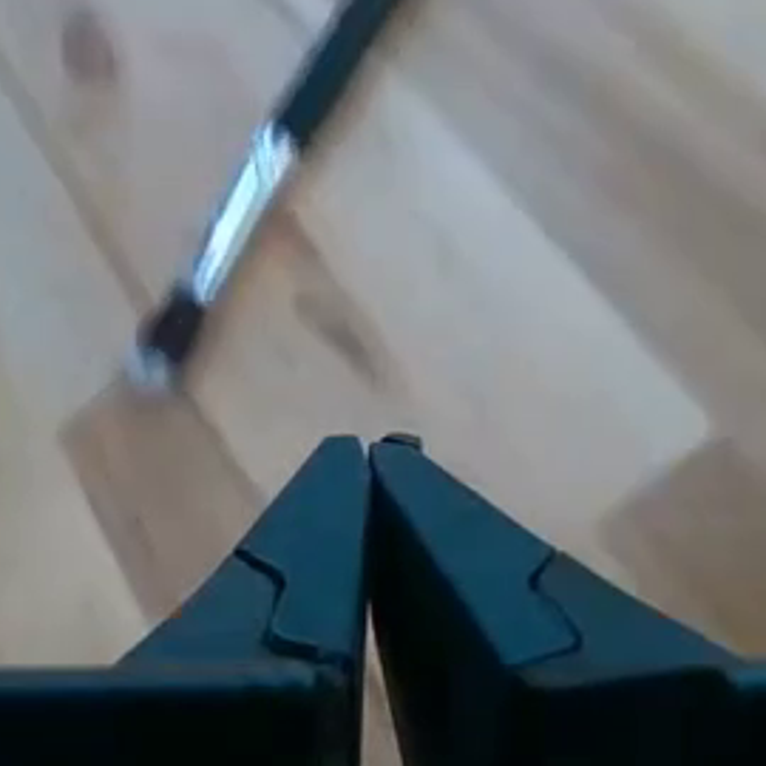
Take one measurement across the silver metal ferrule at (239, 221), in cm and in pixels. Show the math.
True span ≈ 4.8 cm
Opposite edges: (201, 301), (283, 132)
Span in the image = √((283 - 201)² + (301 - 132)²) = 188 px
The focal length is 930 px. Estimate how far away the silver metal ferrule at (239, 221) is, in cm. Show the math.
Distance from the camera = focal length · true span / span in the image = 930 · 4.8 / 188 = 23.7 cm
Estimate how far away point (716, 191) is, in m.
0.197
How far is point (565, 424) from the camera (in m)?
0.196
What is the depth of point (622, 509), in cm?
18.7
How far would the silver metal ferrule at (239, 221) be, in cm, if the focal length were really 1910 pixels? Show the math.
Distance from the camera = focal length · true span / span in the image = 1910 · 4.8 / 188 = 48.8 cm
